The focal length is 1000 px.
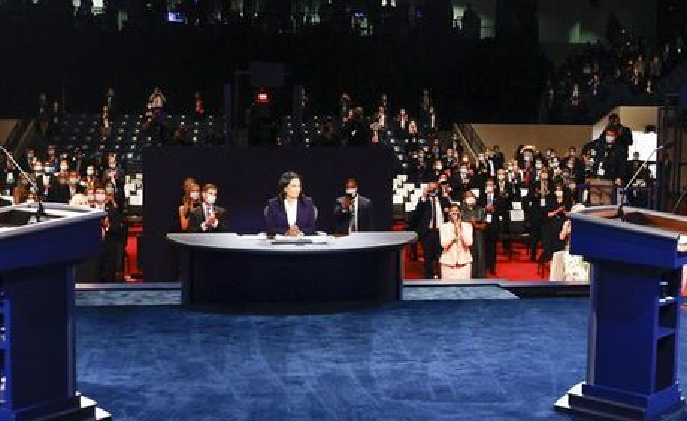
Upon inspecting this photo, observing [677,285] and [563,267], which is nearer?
[677,285]

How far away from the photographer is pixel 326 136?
18.3 meters

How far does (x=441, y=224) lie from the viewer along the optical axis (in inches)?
498

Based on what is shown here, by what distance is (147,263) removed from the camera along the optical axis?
12250 mm

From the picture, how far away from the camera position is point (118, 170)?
1581 centimetres

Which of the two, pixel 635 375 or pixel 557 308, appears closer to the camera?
pixel 635 375

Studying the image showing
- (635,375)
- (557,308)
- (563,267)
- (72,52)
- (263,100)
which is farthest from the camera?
(72,52)

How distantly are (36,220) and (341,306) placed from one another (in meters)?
4.03

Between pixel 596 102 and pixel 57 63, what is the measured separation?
517 inches

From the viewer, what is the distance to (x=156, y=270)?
39.9 feet

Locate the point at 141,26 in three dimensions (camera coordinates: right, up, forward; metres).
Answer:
(-5.04, 4.61, 25.15)

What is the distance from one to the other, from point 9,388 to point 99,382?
4.25 ft

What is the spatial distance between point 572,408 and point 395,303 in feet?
12.2

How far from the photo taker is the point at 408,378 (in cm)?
697

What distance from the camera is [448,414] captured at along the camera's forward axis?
242 inches

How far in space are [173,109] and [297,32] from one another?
144 inches

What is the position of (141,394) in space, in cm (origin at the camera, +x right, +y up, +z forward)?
(-132, -120, 658)

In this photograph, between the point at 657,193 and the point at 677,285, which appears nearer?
the point at 677,285

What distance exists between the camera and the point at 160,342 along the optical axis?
8.02 meters

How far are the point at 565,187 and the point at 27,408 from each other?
10707 mm

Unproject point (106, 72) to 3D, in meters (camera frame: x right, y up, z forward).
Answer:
(-5.87, 3.43, 25.05)

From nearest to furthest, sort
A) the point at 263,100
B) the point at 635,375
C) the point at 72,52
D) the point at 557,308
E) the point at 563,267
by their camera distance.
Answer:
the point at 635,375, the point at 557,308, the point at 563,267, the point at 263,100, the point at 72,52

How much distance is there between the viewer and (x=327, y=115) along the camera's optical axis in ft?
78.4
